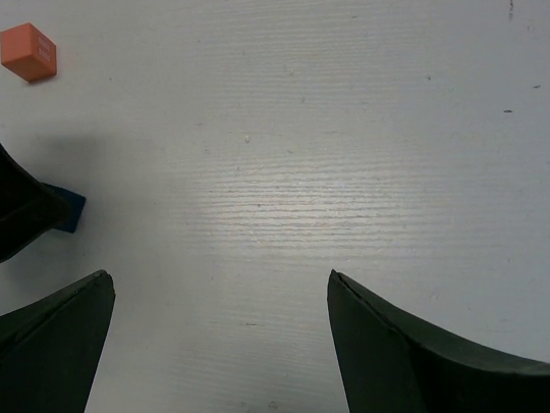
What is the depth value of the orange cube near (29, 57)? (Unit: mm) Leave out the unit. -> 311
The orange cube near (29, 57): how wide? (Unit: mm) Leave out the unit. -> 42
